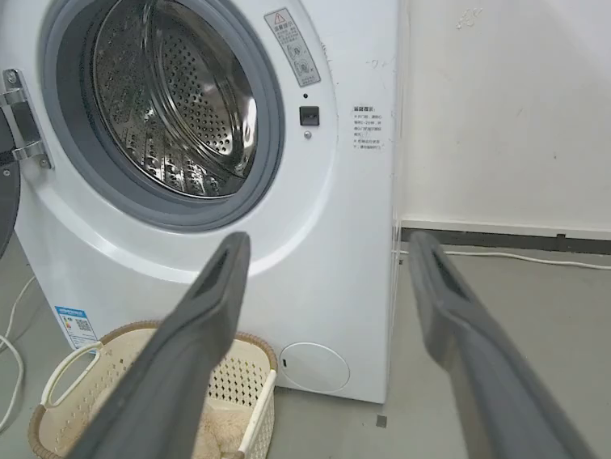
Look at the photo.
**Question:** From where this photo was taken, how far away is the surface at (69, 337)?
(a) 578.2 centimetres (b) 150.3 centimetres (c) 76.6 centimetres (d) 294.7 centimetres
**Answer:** c

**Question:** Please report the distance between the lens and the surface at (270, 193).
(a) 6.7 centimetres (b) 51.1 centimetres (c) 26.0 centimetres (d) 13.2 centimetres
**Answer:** b

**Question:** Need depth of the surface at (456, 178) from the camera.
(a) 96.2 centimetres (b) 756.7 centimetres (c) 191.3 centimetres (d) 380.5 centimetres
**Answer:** a

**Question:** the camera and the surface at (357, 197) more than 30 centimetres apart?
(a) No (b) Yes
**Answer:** b

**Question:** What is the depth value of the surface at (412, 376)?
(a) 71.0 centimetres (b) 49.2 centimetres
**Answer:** a

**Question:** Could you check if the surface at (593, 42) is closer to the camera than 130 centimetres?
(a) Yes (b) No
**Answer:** a

